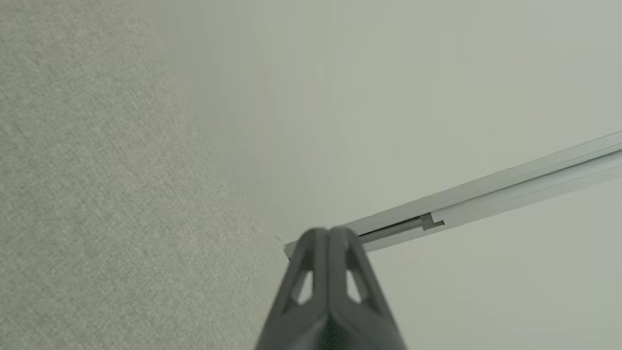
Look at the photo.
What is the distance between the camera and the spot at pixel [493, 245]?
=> roughly 739 mm
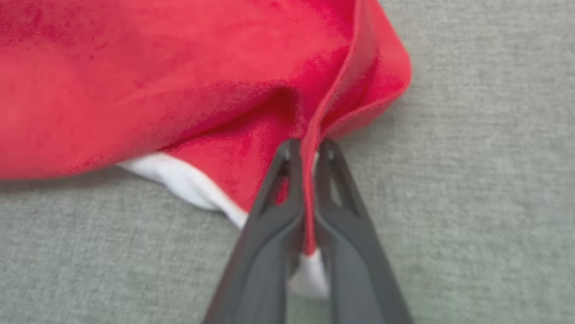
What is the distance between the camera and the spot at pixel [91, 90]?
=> roughly 114 mm
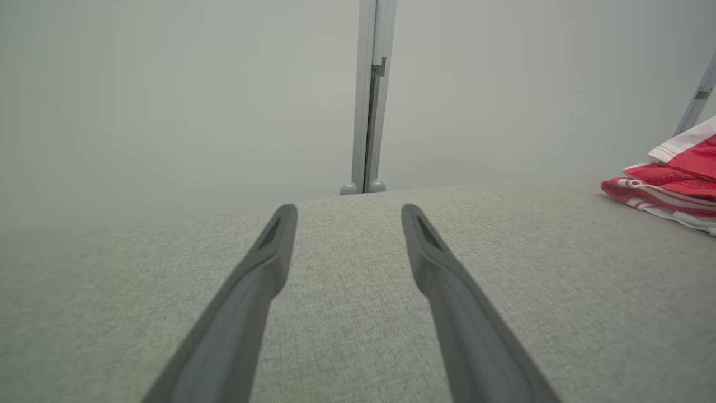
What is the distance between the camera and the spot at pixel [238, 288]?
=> roughly 68 mm
